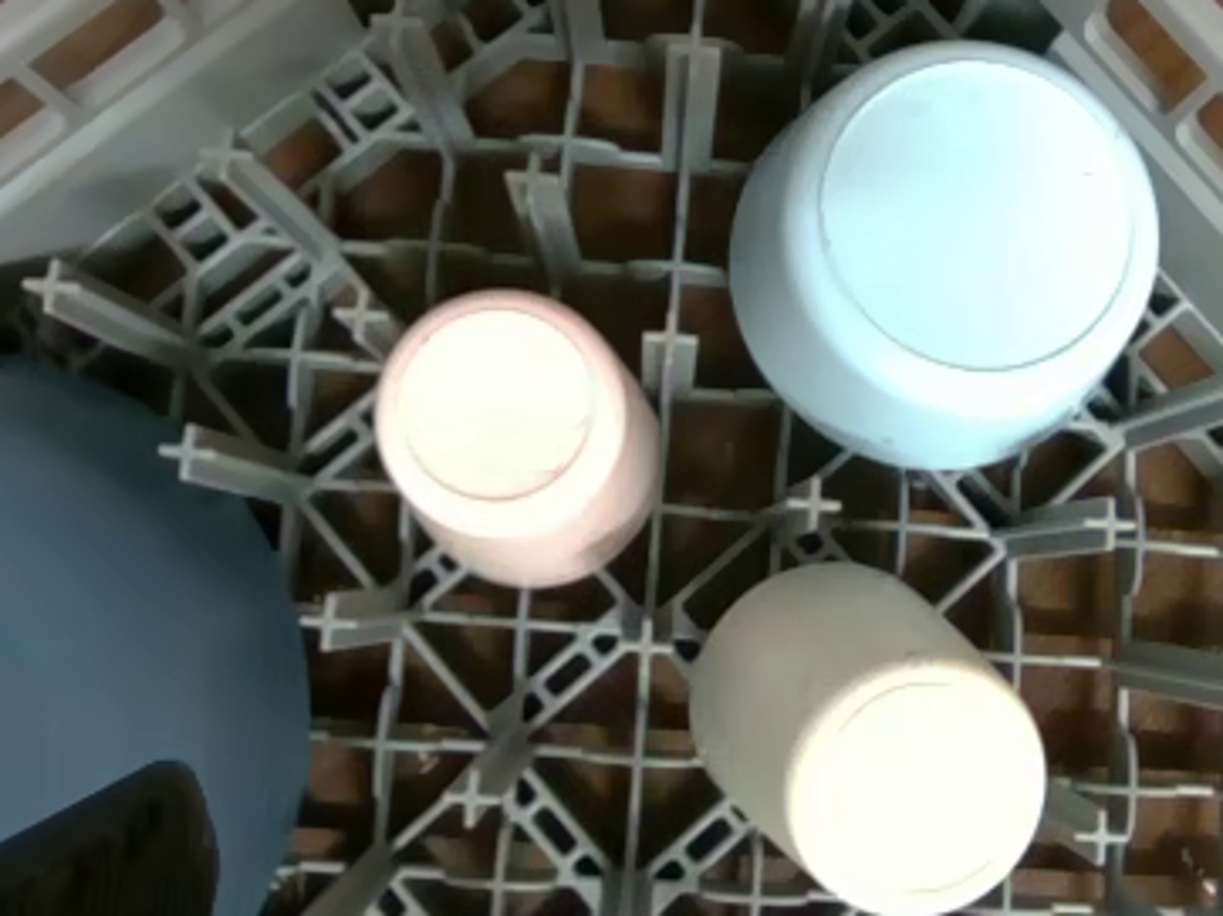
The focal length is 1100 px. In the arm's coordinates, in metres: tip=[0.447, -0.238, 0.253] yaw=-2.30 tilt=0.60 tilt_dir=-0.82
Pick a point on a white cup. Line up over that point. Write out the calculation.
White cup: at (866, 738)
Where the gripper would land: (685, 702)
Offset right in the image: about 0.035 m
Offset up in the image: about -0.002 m
Image right, in the arm's axes = (cos(yaw), sin(yaw)) = (cos(-2.30), sin(-2.30)) = (-0.666, -0.746)
Image up, in the arm's axes = (-sin(yaw), cos(yaw)) = (0.746, -0.666)
Move = offset right * image right + offset up * image up = 0.035 * (-0.666, -0.746) + (-0.002) * (0.746, -0.666) = (-0.025, -0.025) m
Goal = tip + move = (0.447, -0.238) + (-0.025, -0.025) = (0.422, -0.263) m
Distance to move = sqrt((-0.025)^2 + (-0.025)^2) = 0.035 m
Already lined up (within 0.02 m)? 0.035 >= 0.02, so no
